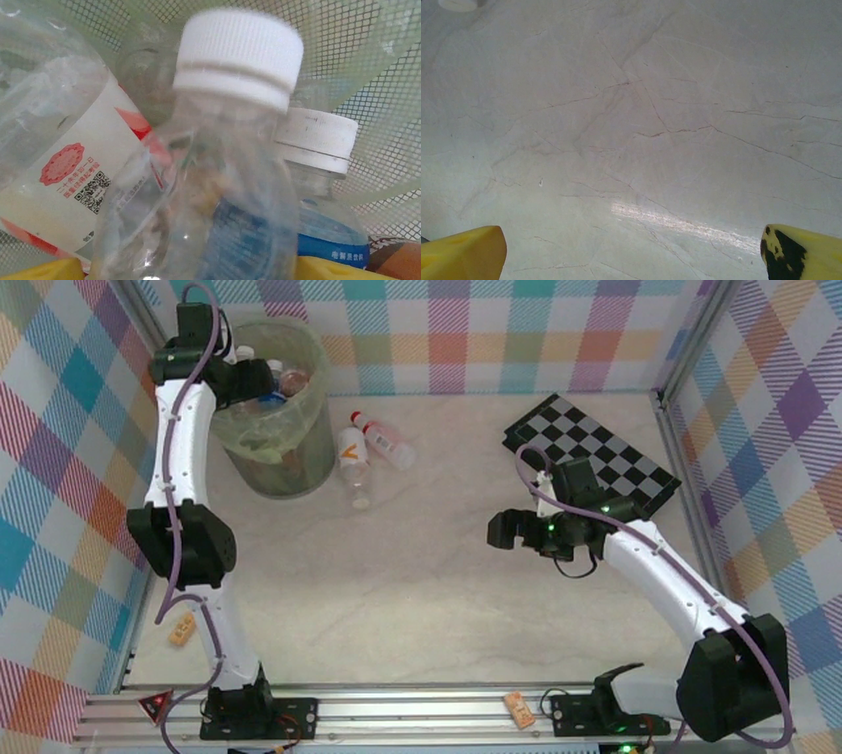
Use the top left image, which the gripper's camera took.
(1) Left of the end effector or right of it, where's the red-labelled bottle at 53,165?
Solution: Left
